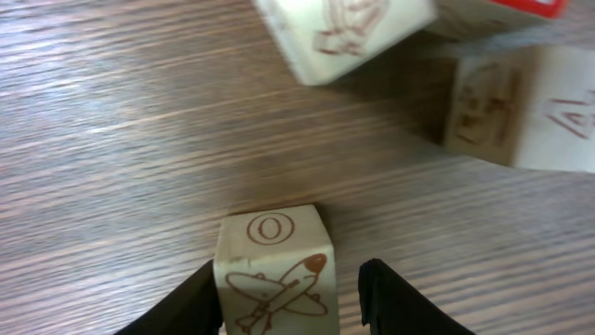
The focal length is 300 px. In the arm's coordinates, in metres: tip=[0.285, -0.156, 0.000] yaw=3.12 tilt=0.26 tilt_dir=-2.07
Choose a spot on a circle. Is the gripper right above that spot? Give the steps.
Circle: at (271, 227)
Going straight down, the gripper lands at: (295, 275)
Gap right in the image ≈ -0.007 m
Gap up in the image ≈ 0.017 m
Image right, in the arm's axes = (cos(yaw), sin(yaw)) = (cos(3.12), sin(3.12)) = (-1.000, 0.022)
Image up, in the arm's axes = (-sin(yaw), cos(yaw)) = (-0.022, -1.000)
Move = gap right * image right + gap up * image up = -0.007 * (-1.000, 0.022) + 0.017 * (-0.022, -1.000) = (0.007, -0.017) m
Goal = tip + move = (0.285, -0.156) + (0.007, -0.017) = (0.292, -0.173) m
Length of the move = sqrt(0.007^2 + (-0.017)^2) = 0.018 m
Lined up (within 0.02 m)? 0.018 < 0.02, so yes
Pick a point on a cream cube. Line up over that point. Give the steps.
Cream cube: at (474, 19)
Going straight down, the gripper lands at: (295, 275)
Gap right in the image ≈ 0.043 m
Gap up in the image ≈ 0.075 m
Image right, in the arm's axes = (cos(yaw), sin(yaw)) = (cos(3.12), sin(3.12)) = (-1.000, 0.022)
Image up, in the arm's axes = (-sin(yaw), cos(yaw)) = (-0.022, -1.000)
Move = gap right * image right + gap up * image up = 0.043 * (-1.000, 0.022) + 0.075 * (-0.022, -1.000) = (-0.045, -0.074) m
Goal = tip + move = (0.285, -0.156) + (-0.045, -0.074) = (0.240, -0.230) m
Length of the move = sqrt((-0.045)^2 + (-0.074)^2) = 0.087 m
Already lined up (within 0.02 m)? 0.087 >= 0.02, so no
